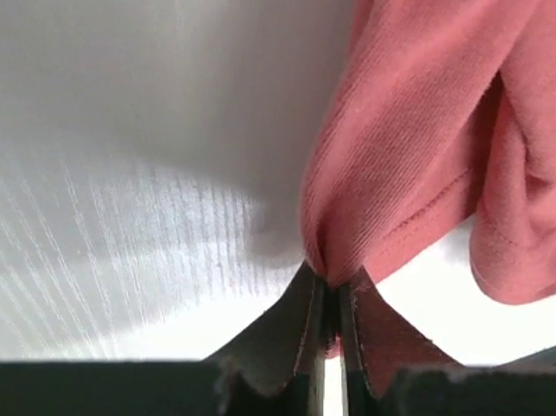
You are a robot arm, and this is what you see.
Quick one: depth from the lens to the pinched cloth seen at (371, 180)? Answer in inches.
5.2 in.
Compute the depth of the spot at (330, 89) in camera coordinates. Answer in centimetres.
Somewhere near 13.3 cm.
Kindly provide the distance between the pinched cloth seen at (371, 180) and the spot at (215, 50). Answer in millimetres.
Around 47 mm, point to point.
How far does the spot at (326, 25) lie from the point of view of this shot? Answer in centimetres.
12.2 cm.
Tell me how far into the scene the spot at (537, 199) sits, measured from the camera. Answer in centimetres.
17.2 cm from the camera.
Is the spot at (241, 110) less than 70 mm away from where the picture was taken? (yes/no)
No.
